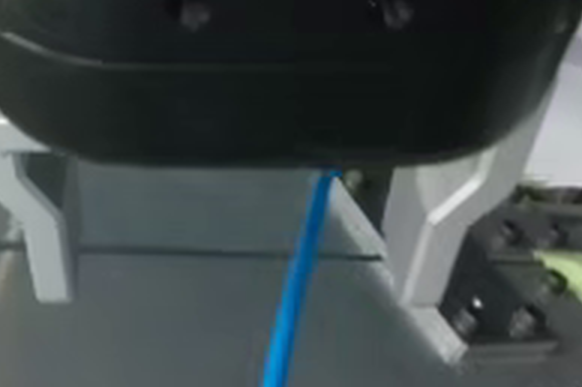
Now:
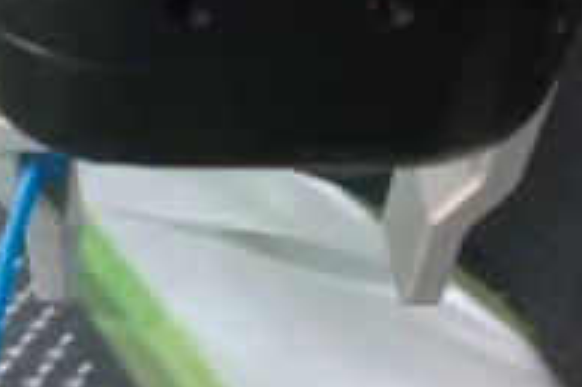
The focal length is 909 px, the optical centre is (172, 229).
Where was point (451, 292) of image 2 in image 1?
out of view
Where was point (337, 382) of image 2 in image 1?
out of view
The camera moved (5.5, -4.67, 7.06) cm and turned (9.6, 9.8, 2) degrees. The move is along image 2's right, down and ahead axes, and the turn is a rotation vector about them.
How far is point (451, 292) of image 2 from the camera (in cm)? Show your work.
Same point in image 1: out of view, so can't triangulate
Depth ≈ 74.1 cm
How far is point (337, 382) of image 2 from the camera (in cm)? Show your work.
Same point in image 1: out of view, so can't triangulate
Depth ≈ 48.9 cm
